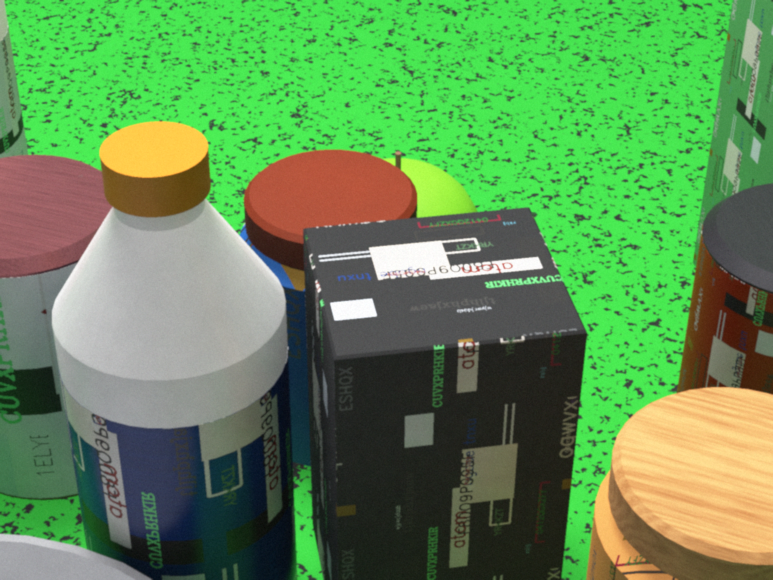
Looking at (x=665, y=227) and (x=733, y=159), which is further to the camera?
(x=665, y=227)

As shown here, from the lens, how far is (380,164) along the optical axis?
1.828 feet

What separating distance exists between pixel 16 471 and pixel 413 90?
1.156 ft

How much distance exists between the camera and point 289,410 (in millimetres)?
480

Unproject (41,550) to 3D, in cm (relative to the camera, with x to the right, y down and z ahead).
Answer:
(-10.7, 8.1, 47.4)

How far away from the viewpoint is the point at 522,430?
458 mm

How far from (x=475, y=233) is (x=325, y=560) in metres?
0.127

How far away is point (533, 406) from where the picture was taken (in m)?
0.453

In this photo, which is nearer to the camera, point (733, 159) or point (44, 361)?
point (44, 361)

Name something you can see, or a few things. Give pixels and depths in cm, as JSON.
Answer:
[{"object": "box", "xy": [440, 398], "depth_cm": 44.5}]

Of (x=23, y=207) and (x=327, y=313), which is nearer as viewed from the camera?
(x=327, y=313)

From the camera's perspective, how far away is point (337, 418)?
1.451 feet

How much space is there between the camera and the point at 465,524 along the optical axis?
477 mm

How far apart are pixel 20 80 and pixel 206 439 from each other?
0.440 meters

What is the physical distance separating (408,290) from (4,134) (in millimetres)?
246

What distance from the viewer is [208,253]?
17.04 inches

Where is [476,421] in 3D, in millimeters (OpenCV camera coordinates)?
(27, 39, 453)

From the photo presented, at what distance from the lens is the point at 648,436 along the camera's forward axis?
1.249 feet
